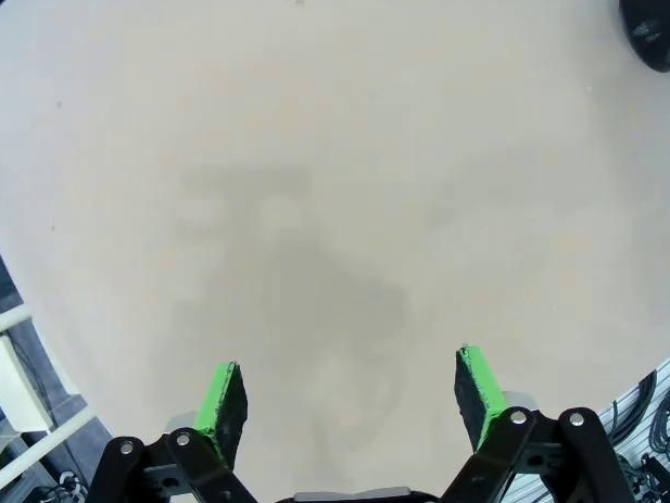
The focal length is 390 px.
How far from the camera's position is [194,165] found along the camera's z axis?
243 mm

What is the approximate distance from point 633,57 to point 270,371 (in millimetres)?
381

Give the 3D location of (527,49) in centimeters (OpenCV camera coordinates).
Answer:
(13.4, -14.1, 22.6)

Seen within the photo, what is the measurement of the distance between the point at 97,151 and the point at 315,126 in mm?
157

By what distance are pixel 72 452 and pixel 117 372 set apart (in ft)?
5.237

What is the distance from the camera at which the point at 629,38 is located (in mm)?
219

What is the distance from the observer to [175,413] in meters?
0.283

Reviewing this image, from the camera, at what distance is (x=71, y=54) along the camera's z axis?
8.76 inches

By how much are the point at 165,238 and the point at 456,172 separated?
0.200 m

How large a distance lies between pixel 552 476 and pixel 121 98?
30.7 cm

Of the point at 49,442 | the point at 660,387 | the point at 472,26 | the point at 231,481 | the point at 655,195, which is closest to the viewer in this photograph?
the point at 231,481

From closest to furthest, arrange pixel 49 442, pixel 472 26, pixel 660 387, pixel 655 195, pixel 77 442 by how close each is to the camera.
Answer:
pixel 472 26, pixel 655 195, pixel 660 387, pixel 49 442, pixel 77 442

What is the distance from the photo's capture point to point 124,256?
25.6 centimetres

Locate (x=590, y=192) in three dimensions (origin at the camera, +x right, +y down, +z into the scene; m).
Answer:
(0.189, -0.044, 0.247)

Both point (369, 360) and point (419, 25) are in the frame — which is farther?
point (369, 360)

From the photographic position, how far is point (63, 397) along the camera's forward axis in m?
1.128

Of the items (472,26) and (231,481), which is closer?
(231,481)

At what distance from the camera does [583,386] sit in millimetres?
282

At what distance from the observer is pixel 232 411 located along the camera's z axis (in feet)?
0.381

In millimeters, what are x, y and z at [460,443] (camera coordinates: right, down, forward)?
(106, 160, 291)

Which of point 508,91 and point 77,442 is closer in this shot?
point 508,91

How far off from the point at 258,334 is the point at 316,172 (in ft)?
0.386

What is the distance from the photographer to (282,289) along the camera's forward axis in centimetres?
26.1
